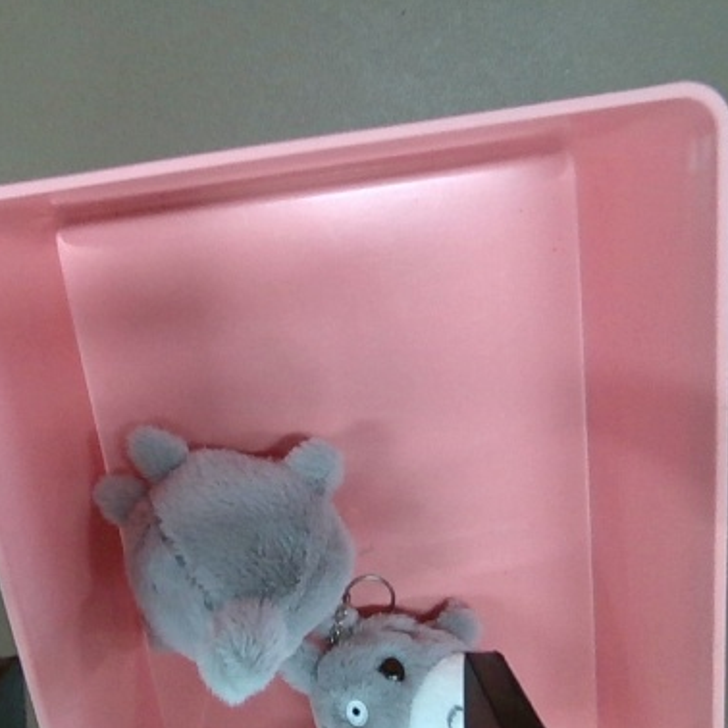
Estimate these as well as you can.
Would the gray plush toy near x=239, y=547 be right of centre in a horizontally flipped copy of this image? Answer: yes
Sliding the gray plush toy straight sideways out of the frame, which way is the longer trip, right or left? Answer: right
